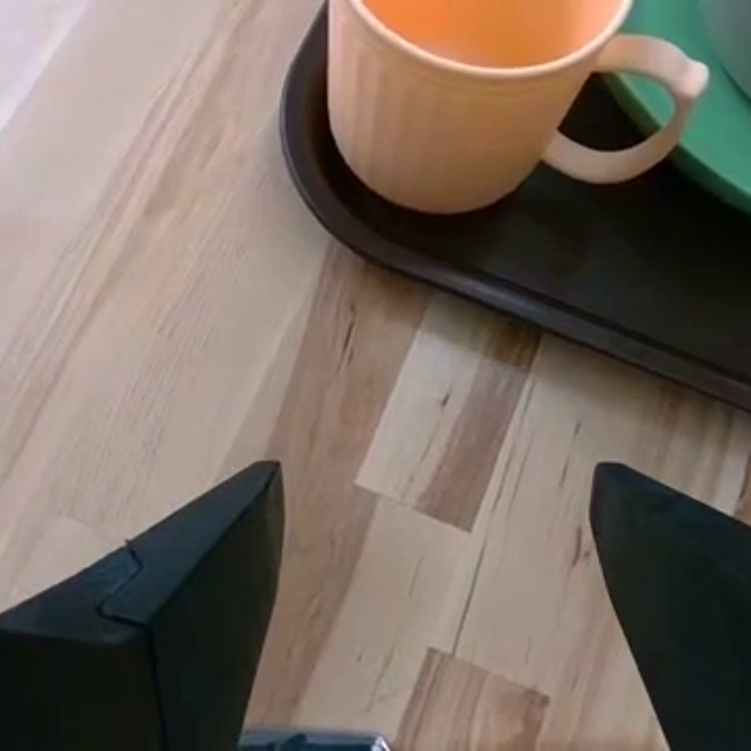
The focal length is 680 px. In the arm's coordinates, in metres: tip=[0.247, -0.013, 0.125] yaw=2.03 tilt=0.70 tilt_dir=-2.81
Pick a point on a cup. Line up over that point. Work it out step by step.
Cup: at (457, 74)
Spot straight below the gripper: (379, 563)
Error right in the picture: about 0.012 m
Error up in the picture: about 0.117 m
Picture right, in the arm's axes = (cos(yaw), sin(yaw)) = (cos(2.03), sin(2.03)) = (-0.443, 0.896)
Picture up, in the arm's axes = (-sin(yaw), cos(yaw)) = (-0.896, -0.443)
Move = error right * picture right + error up * picture up = 0.012 * (-0.443, 0.896) + 0.117 * (-0.896, -0.443) = (-0.110, -0.041) m
Target = tip + move = (0.247, -0.013) + (-0.110, -0.041) = (0.137, -0.054) m
Distance to move = sqrt((-0.110)^2 + (-0.041)^2) = 0.117 m
Lined up before the move (within 0.02 m)? 0.117 >= 0.02, so no
